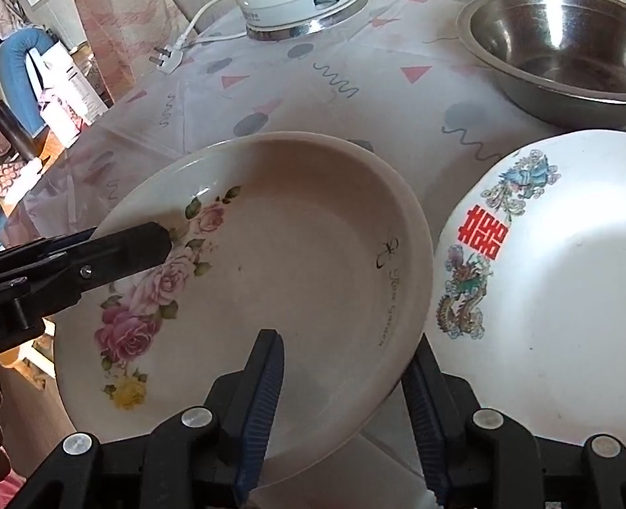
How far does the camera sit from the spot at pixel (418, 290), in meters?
about 0.114 m
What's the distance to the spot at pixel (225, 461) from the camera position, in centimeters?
about 7.3 cm
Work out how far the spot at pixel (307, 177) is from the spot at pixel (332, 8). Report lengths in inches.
about 12.6 in
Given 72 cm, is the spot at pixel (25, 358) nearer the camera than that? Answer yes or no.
no
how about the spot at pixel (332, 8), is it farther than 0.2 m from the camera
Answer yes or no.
yes
